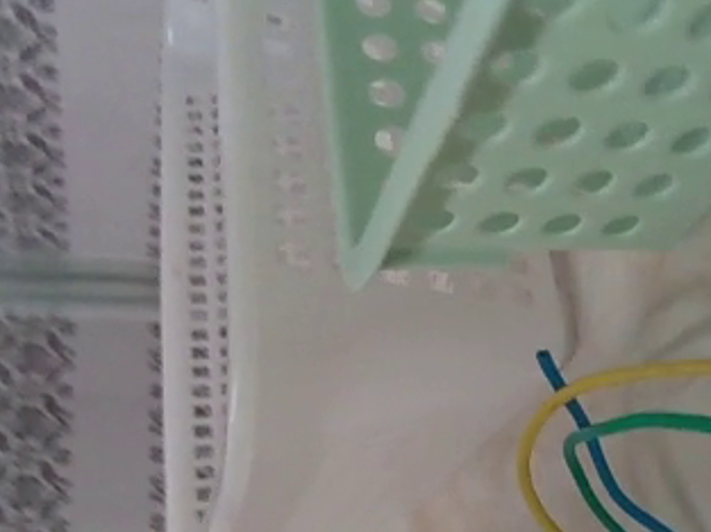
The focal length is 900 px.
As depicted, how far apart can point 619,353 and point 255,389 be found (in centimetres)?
10.5

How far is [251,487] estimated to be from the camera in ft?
0.678

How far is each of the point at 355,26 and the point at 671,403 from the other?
0.123 meters

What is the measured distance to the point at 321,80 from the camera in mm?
226

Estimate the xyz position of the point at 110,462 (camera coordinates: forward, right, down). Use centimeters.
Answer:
(75.9, -20.3, 16.5)

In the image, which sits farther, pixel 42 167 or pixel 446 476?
pixel 42 167

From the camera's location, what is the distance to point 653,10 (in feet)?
0.454

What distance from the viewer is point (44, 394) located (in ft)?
2.550

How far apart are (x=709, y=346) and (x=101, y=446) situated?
25.62 inches

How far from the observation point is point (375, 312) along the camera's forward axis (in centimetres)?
21.7

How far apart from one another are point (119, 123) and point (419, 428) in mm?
477

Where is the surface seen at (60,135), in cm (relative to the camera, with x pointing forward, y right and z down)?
(67.8, -20.7, -9.0)

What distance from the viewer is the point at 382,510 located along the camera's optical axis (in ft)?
1.154

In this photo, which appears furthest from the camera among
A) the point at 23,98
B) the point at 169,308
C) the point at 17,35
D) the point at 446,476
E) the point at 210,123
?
the point at 23,98

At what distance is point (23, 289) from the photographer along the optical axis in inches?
31.70

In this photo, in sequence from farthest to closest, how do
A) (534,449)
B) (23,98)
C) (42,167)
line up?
(42,167) → (23,98) → (534,449)

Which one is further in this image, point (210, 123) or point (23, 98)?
point (23, 98)

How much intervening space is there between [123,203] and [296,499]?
0.527m

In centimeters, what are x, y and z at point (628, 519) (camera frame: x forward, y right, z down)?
(22.8, 7.3, 6.8)

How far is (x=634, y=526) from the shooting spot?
0.225 m

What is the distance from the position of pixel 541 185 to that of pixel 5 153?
592 millimetres

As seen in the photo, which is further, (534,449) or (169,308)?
(169,308)

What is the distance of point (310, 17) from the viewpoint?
23.8 centimetres
